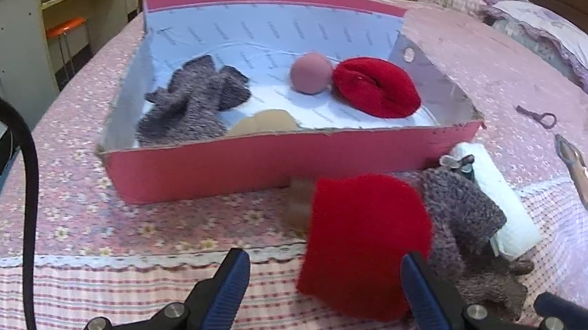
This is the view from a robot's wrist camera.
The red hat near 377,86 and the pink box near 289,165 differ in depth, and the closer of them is the pink box.
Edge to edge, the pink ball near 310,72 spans 3.8 cm.
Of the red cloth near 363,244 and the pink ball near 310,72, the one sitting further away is the pink ball.
